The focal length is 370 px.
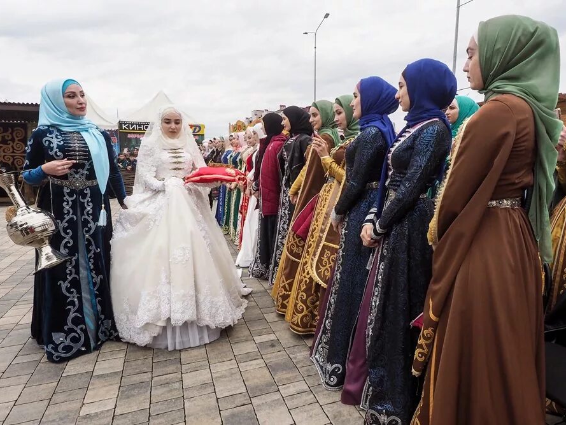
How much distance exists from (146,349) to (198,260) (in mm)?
801

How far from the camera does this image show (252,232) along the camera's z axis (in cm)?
527

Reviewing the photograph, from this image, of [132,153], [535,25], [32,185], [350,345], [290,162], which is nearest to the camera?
[535,25]

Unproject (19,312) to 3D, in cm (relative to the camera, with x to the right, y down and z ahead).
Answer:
(-256, 97, 368)

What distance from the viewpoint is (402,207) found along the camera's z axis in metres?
1.80

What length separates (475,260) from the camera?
1452mm

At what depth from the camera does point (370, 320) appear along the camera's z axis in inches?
79.5

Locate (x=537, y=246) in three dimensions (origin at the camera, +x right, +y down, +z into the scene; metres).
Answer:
(1.09, 0.15, 1.55)

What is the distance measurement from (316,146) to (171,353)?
195cm

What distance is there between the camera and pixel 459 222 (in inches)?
57.3

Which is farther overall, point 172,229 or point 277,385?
point 172,229

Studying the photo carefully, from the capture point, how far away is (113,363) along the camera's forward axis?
2.72 metres

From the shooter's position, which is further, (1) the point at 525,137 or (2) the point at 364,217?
(2) the point at 364,217

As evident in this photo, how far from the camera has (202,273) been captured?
2911 mm

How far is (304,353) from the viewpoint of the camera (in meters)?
2.81

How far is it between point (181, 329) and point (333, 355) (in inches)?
49.8

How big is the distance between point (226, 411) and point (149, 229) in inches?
57.8

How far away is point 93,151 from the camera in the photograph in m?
2.78

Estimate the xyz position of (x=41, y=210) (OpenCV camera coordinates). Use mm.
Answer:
(-1660, -13, 2599)

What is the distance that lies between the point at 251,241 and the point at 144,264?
2491 millimetres

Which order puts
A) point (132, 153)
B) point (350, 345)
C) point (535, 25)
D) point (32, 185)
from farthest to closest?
point (132, 153) → point (32, 185) → point (350, 345) → point (535, 25)

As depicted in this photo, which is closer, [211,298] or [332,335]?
[332,335]

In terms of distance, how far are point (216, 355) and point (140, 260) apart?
926 millimetres
